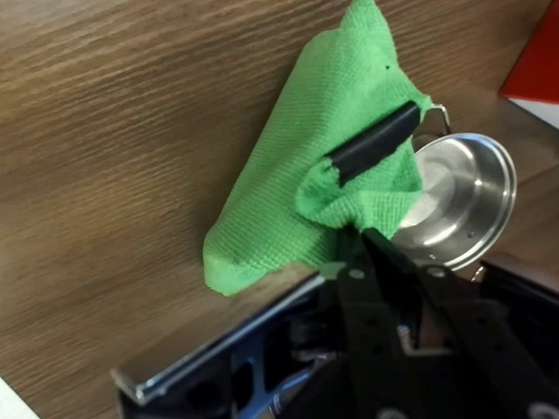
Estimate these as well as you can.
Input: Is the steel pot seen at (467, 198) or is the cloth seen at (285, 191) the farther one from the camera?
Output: steel pot
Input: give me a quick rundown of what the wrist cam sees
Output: A crumpled green cloth is at the gripper on a brown wood-grain surface, with a black gripper fingertip showing against it. A shiny metal pot or bowl sits to the right of the cloth, and part of something red and white is at the upper right edge. The gripper's dark mechanism fills much of the bottom of the view.
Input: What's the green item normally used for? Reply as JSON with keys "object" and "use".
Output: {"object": "green cloth", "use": "wiping and cleaning surfaces"}
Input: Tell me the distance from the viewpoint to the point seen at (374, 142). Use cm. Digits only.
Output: 16.6
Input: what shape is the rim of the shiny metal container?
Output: round
